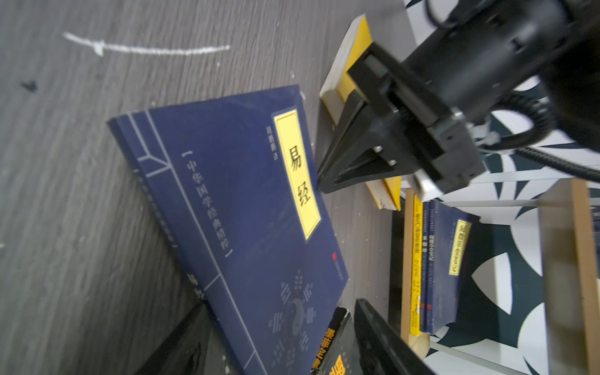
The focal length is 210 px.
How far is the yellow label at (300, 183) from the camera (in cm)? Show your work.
Real size ≈ 9.2 cm
Opposite edges: (284, 112), (311, 232)
Size in pixels = sqrt((311 - 284)^2 + (232 - 112)^2) = 123 px
Distance from the camera = focal length * real size / size in pixels = 210 * 9.2 / 123 = 15.7 cm
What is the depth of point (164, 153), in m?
0.091
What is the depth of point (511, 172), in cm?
27.0
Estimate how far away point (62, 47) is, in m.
0.080
